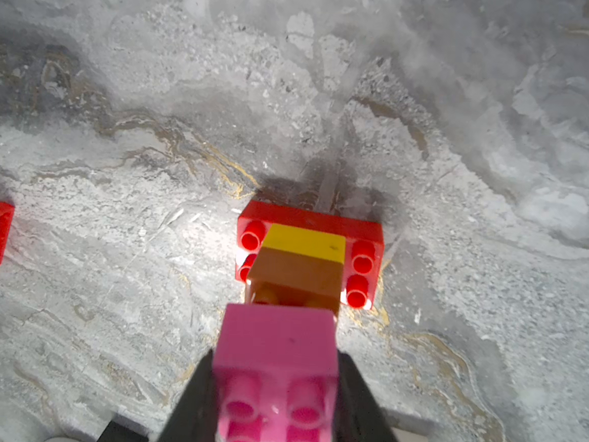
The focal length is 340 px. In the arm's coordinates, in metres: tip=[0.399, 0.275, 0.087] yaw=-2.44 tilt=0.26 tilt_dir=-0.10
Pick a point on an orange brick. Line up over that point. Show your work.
Orange brick: at (297, 276)
Where the gripper would land: (281, 375)
Offset right in the picture ≈ -0.001 m
Offset up in the picture ≈ 0.010 m
Picture right, in the arm's axes = (cos(yaw), sin(yaw)) = (cos(-2.44), sin(-2.44)) = (-0.764, -0.645)
Picture up, in the arm's axes = (-sin(yaw), cos(yaw)) = (0.645, -0.764)
Move = offset right × picture right + offset up × picture up = -0.001 × (-0.764, -0.645) + 0.010 × (0.645, -0.764) = (0.007, -0.007) m
Target = tip + move = (0.399, 0.275) + (0.007, -0.007) = (0.406, 0.268) m
Length of the move = √(0.007² + (-0.007)²) = 0.010 m
Lined up before the move (within 0.02 m)? 0.010 < 0.02, so yes
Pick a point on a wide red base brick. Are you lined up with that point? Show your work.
Wide red base brick: at (310, 214)
Where the gripper would land: (281, 375)
Offset right in the picture ≈ 0.000 m
Offset up in the picture ≈ 0.017 m
Picture right, in the arm's axes = (cos(yaw), sin(yaw)) = (cos(-2.44), sin(-2.44)) = (-0.764, -0.645)
Picture up, in the arm's axes = (-sin(yaw), cos(yaw)) = (0.645, -0.764)
Move = offset right × picture right + offset up × picture up = 0.000 × (-0.764, -0.645) + 0.017 × (0.645, -0.764) = (0.011, -0.013) m
Target = tip + move = (0.399, 0.275) + (0.011, -0.013) = (0.410, 0.262) m
Length of the move = √(0.011² + (-0.013)²) = 0.017 m
Lined up (within 0.02 m)? 0.017 < 0.02, so yes
